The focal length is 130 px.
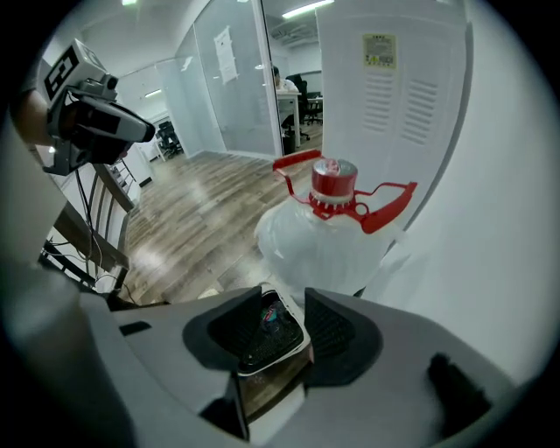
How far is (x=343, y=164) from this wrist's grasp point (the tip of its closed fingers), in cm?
17.5

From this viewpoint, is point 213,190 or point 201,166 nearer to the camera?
point 213,190

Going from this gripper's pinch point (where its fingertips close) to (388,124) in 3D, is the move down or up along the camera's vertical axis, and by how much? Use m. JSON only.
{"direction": "up", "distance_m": 0.246}

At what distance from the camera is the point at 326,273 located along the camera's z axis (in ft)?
0.624

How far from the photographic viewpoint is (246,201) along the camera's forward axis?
1.016 meters

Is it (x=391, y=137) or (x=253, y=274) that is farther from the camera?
(x=253, y=274)

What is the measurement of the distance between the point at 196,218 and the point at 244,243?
1.833 feet

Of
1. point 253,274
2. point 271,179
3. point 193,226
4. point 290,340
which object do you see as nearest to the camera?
point 290,340

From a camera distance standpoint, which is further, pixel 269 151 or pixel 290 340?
pixel 269 151

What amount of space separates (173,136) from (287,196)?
4.695 metres

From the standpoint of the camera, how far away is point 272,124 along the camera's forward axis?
1.189 m

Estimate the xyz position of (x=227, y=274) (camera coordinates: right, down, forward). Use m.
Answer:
(-0.287, 0.258, 0.622)

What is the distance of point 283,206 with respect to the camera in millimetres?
239

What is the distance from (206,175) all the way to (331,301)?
1.944 m

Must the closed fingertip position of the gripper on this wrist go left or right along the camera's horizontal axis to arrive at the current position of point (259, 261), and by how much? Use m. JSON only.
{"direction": "left", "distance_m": 0.115}

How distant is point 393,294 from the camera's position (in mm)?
184

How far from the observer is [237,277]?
1.981 ft

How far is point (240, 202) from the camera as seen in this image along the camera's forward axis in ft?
3.353

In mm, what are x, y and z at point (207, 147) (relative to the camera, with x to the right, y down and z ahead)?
(-1666, -1688, 2451)

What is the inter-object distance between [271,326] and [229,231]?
0.627 metres

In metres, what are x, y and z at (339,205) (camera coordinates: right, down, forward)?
(0.077, -0.025, 0.170)

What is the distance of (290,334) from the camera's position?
325 mm

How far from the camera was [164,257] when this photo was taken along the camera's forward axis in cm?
73.0

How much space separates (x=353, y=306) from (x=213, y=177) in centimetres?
178.7

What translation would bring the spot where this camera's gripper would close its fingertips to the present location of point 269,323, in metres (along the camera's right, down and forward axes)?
(-0.038, 0.257, 0.248)

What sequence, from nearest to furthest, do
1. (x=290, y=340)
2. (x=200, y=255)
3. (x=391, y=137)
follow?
(x=391, y=137), (x=290, y=340), (x=200, y=255)

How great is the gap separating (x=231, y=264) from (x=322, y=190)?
2.112 feet
